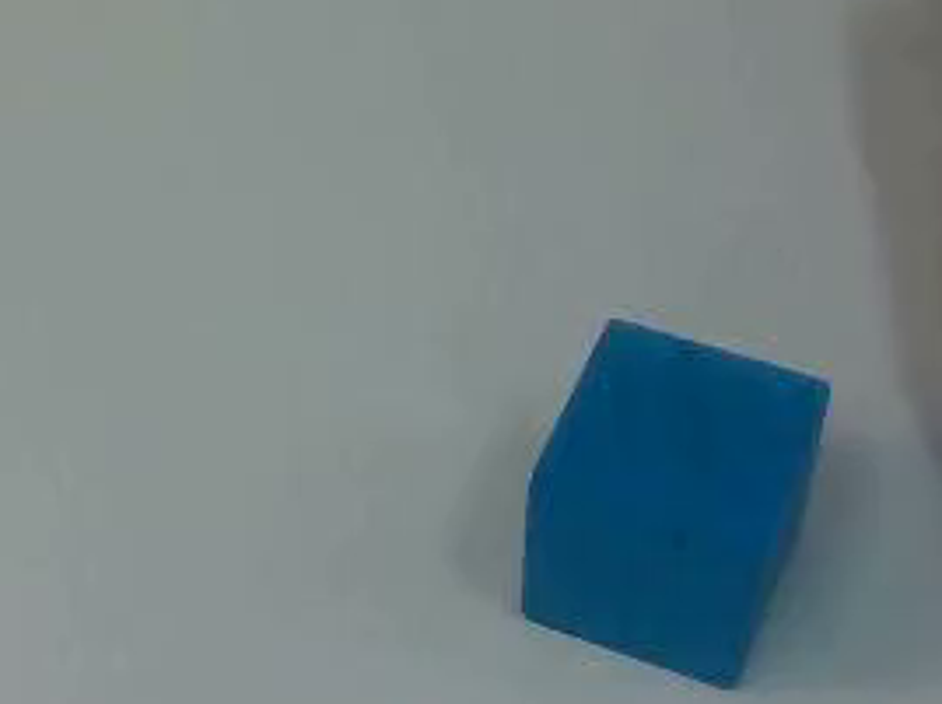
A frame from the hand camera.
**Question:** is the blue cube at pixel column 681, row 450 over 3.5 cm wide
**Answer:** yes

